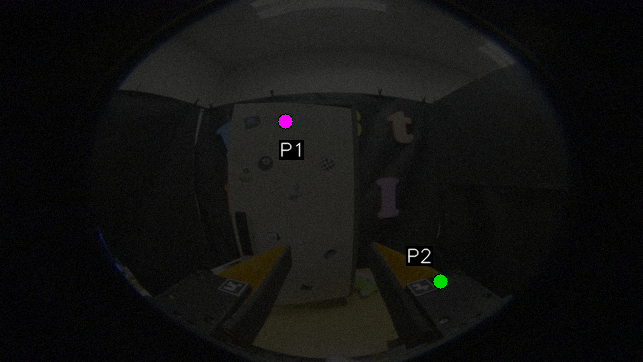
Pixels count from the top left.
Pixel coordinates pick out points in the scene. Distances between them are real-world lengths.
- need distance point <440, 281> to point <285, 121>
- Around 45.8 centimeters, point to point.
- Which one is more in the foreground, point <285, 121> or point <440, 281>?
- Point <440, 281> sits closer.
